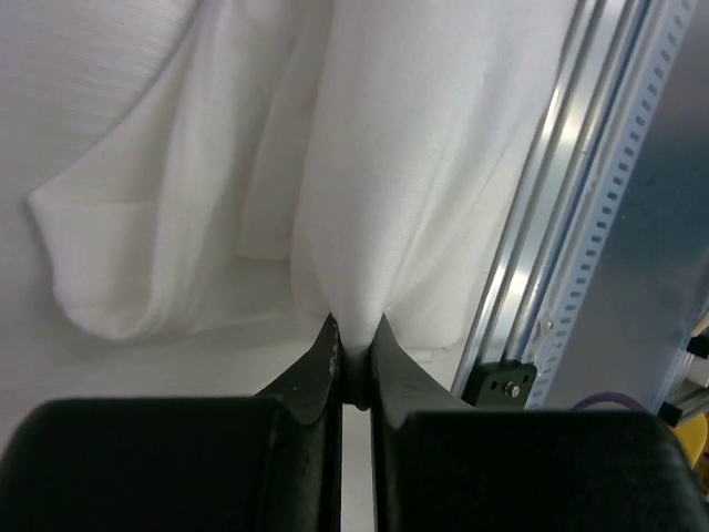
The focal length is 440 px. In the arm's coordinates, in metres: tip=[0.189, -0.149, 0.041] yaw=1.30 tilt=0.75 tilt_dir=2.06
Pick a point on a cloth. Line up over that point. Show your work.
Cloth: pixel (321, 155)
Spot straight below the gripper: (320, 295)
Gap right in the picture ≈ 0.002 m
Gap up in the picture ≈ 0.052 m
Picture right, in the arm's axes = (cos(yaw), sin(yaw)) = (cos(1.30), sin(1.30)) = (0.267, 0.964)
Picture up, in the arm's axes = (-sin(yaw), cos(yaw)) = (-0.964, 0.267)
Move = gap right × picture right + gap up × picture up = 0.002 × (0.267, 0.964) + 0.052 × (-0.964, 0.267) = (-0.050, 0.016) m
Target = tip + move = (0.189, -0.149) + (-0.050, 0.016) = (0.139, -0.133) m
Distance to move = √((-0.050)² + 0.016²) = 0.052 m
Lined up before the move (within 0.02 m)? 0.052 ≥ 0.02, so no
